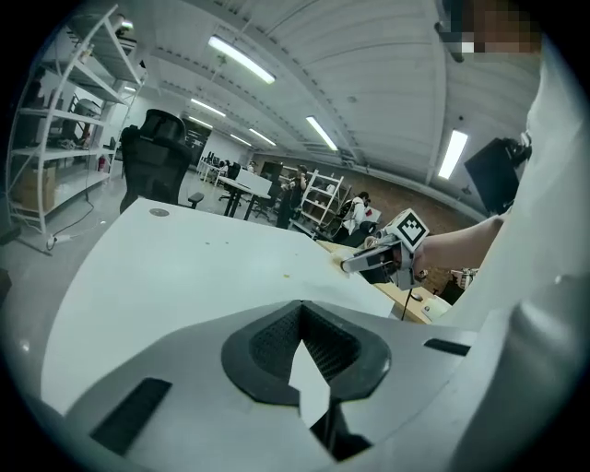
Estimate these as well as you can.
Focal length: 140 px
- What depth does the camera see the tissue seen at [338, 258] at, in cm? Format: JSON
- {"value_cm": 28}
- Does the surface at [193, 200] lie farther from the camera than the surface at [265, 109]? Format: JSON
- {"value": false}
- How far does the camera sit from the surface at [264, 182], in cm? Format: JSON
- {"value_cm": 212}
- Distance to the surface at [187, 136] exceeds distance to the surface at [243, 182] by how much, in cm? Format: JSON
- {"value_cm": 174}
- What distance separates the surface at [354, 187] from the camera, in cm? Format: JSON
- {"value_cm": 388}
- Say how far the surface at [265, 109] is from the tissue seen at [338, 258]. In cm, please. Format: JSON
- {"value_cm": 445}
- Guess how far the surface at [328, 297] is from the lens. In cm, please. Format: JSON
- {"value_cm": 33}
